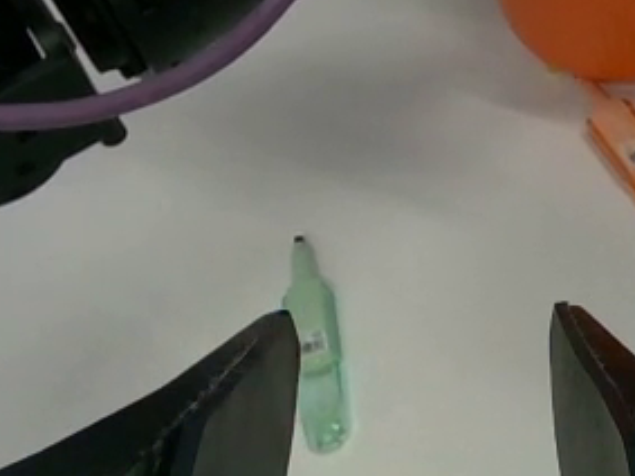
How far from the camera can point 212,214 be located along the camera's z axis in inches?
20.40

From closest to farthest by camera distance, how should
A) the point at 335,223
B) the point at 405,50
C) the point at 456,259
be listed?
the point at 456,259 → the point at 335,223 → the point at 405,50

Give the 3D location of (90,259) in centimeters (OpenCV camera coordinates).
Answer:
(-12.8, 1.2, 53.7)

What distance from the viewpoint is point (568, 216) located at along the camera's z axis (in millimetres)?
430

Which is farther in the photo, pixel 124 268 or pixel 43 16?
pixel 124 268

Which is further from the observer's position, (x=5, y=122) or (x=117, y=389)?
(x=117, y=389)

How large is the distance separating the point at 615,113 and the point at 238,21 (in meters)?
0.22

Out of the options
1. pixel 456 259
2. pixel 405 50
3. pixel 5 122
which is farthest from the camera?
pixel 405 50

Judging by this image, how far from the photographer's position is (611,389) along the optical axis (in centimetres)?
10.1

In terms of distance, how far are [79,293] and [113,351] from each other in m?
0.05

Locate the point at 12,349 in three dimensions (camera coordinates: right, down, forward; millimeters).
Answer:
(-168, 62, 529)

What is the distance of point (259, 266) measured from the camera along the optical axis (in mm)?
489

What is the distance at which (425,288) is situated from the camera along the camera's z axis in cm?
44.3

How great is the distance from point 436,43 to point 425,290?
0.16 meters

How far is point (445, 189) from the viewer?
0.47 metres

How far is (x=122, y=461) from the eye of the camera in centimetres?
8.9

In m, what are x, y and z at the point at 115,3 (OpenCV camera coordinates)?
(-0.060, -0.072, 0.280)

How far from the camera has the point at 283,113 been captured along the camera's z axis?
1.748 ft

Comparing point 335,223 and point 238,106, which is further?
point 238,106

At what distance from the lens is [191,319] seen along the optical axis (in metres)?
0.49

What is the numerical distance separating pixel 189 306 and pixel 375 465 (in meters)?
0.14

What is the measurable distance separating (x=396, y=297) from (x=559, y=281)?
83 mm

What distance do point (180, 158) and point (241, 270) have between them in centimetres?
9.5
